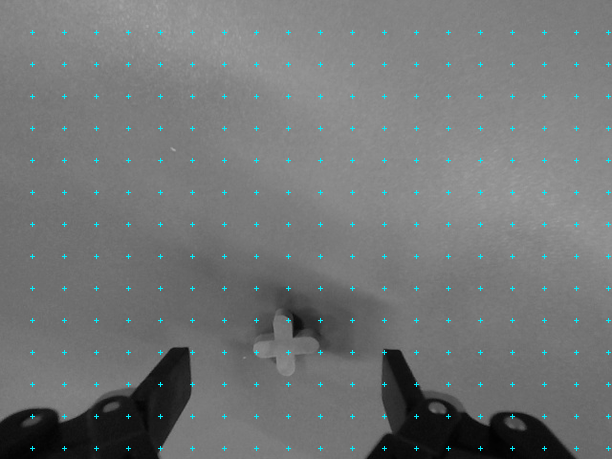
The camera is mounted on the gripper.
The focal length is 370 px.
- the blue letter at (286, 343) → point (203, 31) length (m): 0.133
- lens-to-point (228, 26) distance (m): 0.144
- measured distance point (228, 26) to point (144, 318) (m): 0.133
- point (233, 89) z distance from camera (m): 0.149
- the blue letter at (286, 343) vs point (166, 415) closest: point (166, 415)
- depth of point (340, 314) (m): 0.168
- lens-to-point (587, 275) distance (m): 0.159
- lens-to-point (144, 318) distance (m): 0.173
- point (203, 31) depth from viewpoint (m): 0.145
